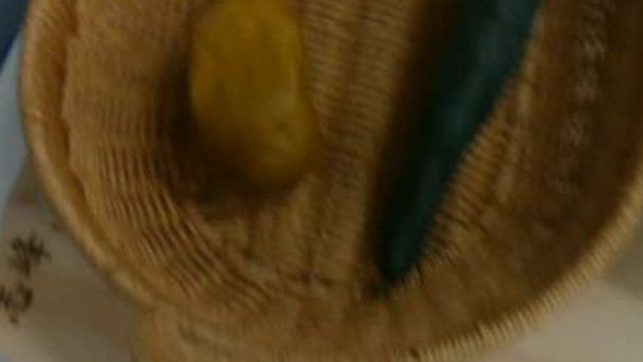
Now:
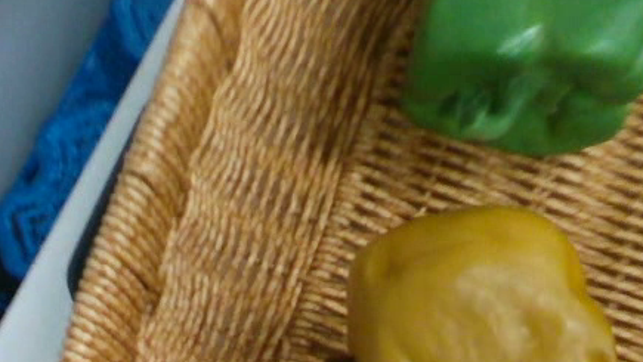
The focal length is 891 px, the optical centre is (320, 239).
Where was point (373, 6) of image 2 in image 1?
out of view
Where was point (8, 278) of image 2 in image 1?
out of view
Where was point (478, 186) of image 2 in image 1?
out of view
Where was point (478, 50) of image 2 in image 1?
out of view
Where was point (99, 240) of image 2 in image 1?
out of view
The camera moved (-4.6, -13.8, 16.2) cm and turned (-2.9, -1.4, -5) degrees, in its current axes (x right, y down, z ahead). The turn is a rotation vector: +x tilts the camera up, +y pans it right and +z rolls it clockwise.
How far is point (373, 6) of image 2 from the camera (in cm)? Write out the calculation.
Match in image 1: out of view, so can't triangulate
Estimated depth: about 28.9 cm
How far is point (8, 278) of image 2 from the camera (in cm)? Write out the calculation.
Match in image 1: out of view, so can't triangulate
Estimated depth: about 54.7 cm
